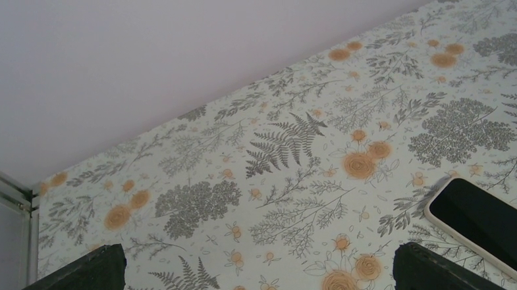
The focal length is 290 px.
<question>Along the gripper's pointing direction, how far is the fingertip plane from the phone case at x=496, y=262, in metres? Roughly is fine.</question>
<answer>Around 0.16 metres to go.</answer>
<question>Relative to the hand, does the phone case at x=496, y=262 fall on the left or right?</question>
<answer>From what I can see, right.</answer>
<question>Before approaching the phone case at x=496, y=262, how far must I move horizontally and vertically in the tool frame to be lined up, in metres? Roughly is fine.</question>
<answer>It's 0.25 metres right and 0.16 metres down in the gripper's frame.</answer>
